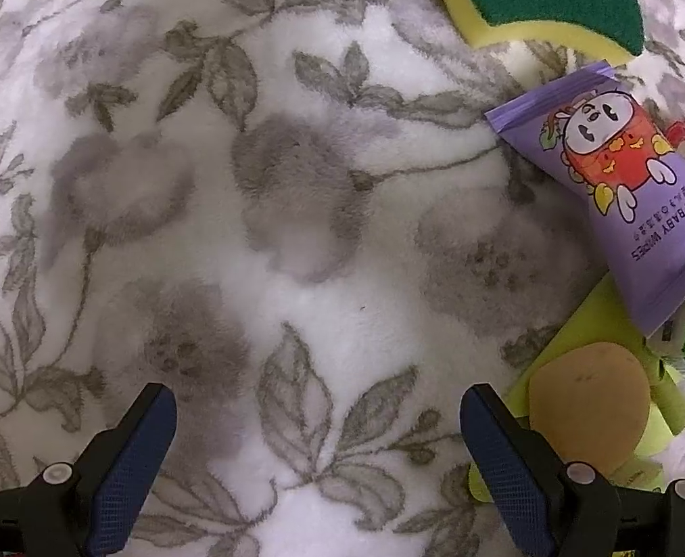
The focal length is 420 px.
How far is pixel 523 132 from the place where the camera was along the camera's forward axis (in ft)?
0.466

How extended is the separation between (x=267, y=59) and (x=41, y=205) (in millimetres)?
115

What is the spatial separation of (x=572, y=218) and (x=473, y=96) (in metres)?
0.064

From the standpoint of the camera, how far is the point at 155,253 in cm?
14.2

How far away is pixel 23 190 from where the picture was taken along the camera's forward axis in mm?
142

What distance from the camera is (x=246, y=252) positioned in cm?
14.3

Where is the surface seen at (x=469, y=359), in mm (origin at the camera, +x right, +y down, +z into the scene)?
(46, 29, 143)

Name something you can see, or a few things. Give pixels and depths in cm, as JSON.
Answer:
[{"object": "bare floral blanket", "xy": [181, 185], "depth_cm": 14.5}, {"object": "wipes packet", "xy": [628, 191], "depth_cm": 12.0}]

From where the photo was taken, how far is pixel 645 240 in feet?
0.385

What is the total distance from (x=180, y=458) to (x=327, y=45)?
0.568 feet

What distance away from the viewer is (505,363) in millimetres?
143

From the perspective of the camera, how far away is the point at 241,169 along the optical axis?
14.6cm

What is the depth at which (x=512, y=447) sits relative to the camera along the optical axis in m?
0.083

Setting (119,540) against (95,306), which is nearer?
(119,540)

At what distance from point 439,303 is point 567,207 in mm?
69

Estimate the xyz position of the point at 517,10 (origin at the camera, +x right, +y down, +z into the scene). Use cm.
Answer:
(7.2, -10.6, 13.1)

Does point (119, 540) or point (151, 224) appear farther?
point (151, 224)

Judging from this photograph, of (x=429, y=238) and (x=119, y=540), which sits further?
(x=429, y=238)
